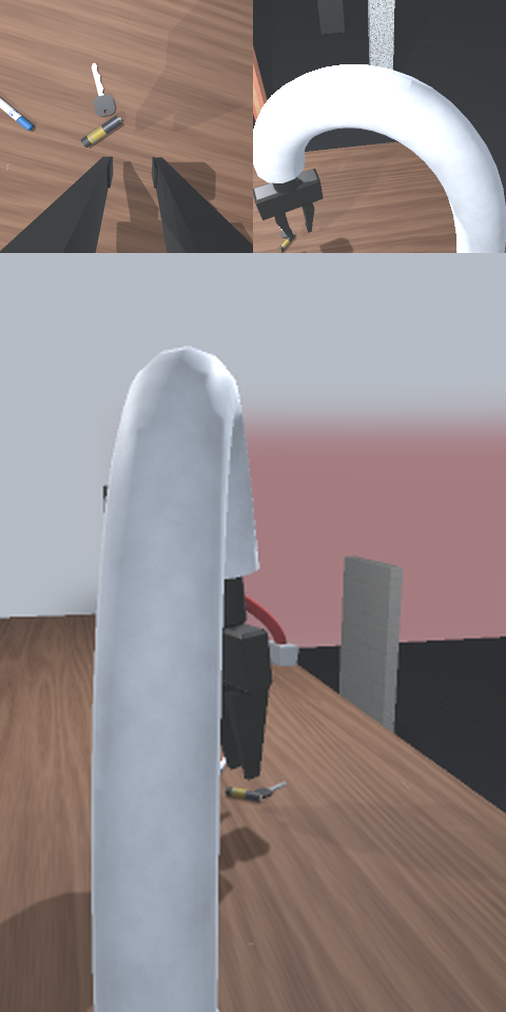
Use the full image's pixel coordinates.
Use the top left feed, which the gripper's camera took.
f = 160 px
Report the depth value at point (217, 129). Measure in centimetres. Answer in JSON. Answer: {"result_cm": 16.6}
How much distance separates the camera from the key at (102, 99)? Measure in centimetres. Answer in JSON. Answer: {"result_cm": 16.1}
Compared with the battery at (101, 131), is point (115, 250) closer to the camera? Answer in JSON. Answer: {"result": false}
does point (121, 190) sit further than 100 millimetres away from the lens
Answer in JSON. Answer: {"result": true}
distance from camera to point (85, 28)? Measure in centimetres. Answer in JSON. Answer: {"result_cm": 15.6}
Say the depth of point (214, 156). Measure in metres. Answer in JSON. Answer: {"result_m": 0.170}
